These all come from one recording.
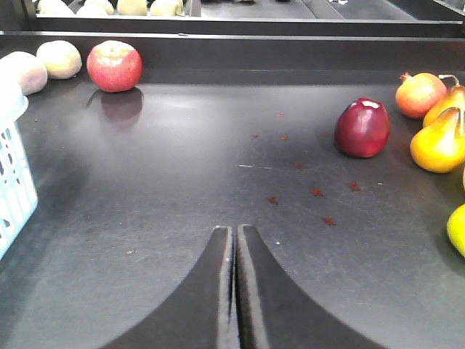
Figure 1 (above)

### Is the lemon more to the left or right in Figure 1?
right

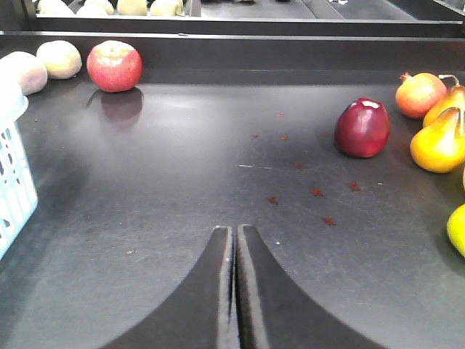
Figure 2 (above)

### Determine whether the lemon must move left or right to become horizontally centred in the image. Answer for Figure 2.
left

